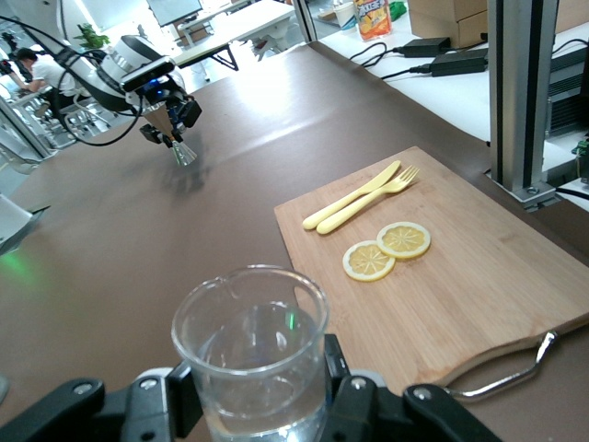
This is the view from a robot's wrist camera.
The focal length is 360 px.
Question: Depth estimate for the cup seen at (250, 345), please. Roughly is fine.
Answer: ~16 centimeters.

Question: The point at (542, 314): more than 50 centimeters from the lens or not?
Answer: Nope.

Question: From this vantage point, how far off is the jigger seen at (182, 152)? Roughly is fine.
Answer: ~79 centimeters.

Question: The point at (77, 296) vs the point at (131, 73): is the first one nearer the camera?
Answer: Yep.

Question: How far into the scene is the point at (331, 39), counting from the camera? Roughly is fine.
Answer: ~132 centimeters.

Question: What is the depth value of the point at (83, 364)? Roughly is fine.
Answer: ~45 centimeters.

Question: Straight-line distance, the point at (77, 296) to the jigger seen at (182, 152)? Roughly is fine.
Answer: ~36 centimeters.

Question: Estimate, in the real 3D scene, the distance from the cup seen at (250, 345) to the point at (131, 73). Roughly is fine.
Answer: ~71 centimeters.

